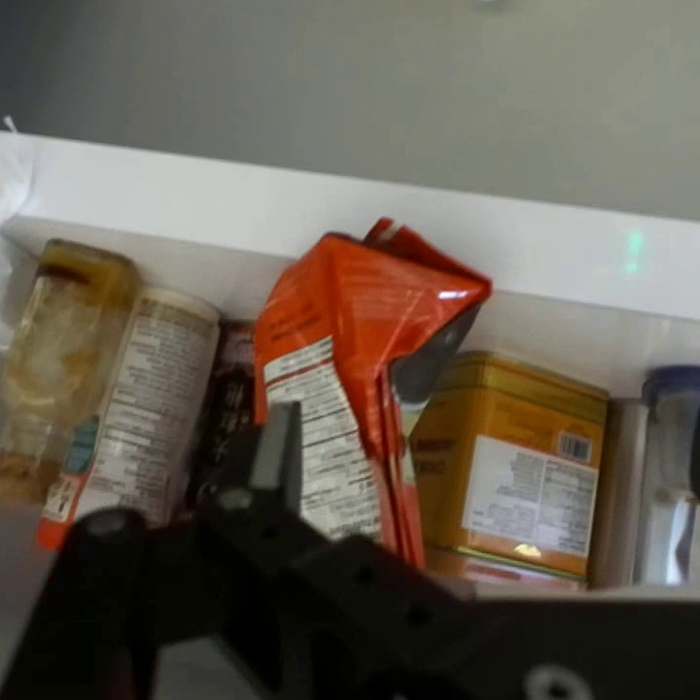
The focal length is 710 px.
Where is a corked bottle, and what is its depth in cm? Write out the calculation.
Pixel: (71, 329)
Edges: (11, 501), (98, 250)
Apparent span = √((98 - 11)² + (501 - 250)²) = 266 px
True span ≈ 11.9 cm
Depth = focal length × true span / apparent span = 710 × 11.9 / 266 = 31.8 cm
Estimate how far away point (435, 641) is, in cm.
8.1
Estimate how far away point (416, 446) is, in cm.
35.5
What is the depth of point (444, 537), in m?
0.32
